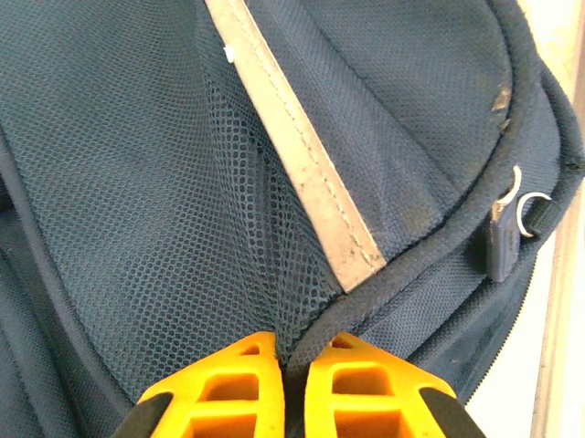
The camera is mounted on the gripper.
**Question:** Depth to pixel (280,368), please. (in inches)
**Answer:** About 2.8 in

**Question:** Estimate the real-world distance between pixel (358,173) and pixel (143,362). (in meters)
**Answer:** About 0.080 m

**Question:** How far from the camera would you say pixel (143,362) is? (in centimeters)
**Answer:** About 10.2 cm

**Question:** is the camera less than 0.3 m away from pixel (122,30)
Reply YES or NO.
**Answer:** YES

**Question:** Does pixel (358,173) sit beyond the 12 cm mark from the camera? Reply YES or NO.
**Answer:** NO

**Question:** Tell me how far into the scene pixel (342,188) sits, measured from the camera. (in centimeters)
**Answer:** About 7.9 cm

